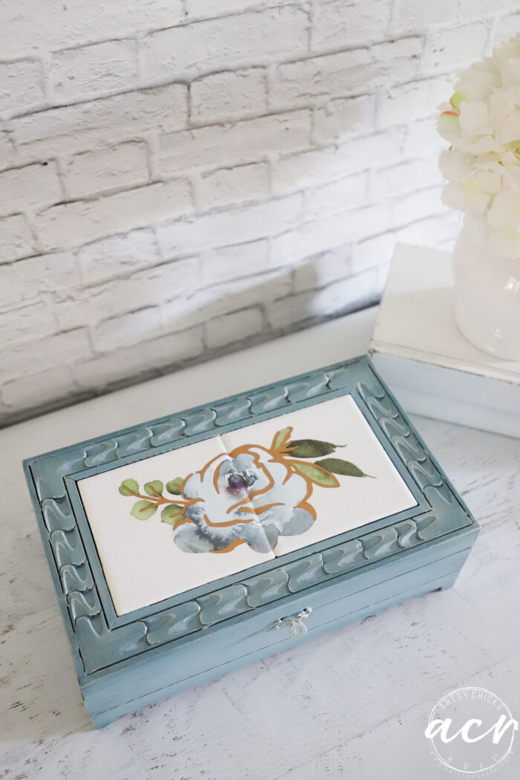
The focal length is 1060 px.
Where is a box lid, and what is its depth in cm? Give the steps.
Pixel: (202, 490)
Edges: (52, 565), (423, 447)
Apparent span = √((423 - 52)² + (565 - 447)²) = 389 px
Actual span ≈ 26.9 cm
Distance = focal length · actual span / apparent span = 1060 · 26.9 / 389 = 73.3 cm
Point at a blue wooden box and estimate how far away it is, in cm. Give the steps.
Pixel: (267, 584)
Edges: (62, 606), (445, 478)
Apparent span = √((445 - 62)² + (606 - 478)²) = 404 px
Actual span ≈ 27.1 cm
Distance = focal length · actual span / apparent span = 1060 · 27.1 / 404 = 71.1 cm
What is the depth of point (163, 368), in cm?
92.0
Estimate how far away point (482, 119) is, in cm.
69.9
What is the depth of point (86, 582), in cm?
69.3
